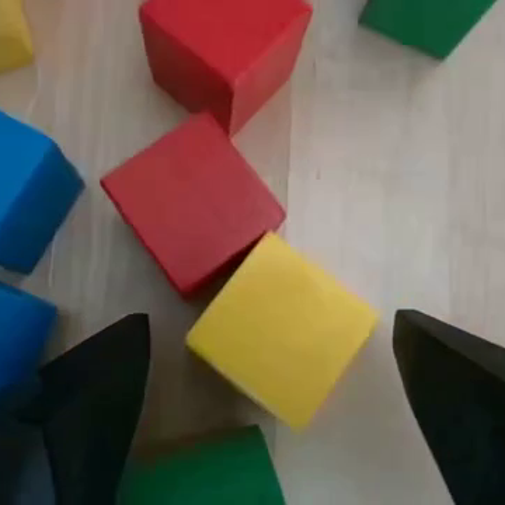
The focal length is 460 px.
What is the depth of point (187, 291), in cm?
9.4
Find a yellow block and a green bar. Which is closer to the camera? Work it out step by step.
Yellow block: at (281, 331), depth: about 9.1 cm
Green bar: at (429, 25), depth: about 12.7 cm
Comparison: 9.1 < 12.7
Closer: yellow block
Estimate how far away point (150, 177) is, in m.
0.097
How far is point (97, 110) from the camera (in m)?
0.130
